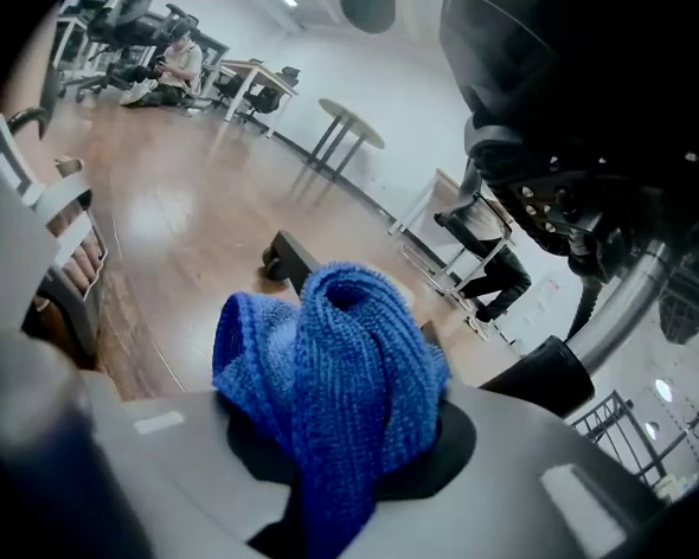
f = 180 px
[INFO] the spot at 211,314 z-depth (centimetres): 21
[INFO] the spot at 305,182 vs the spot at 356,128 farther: spot at 356,128
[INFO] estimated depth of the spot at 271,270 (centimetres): 31
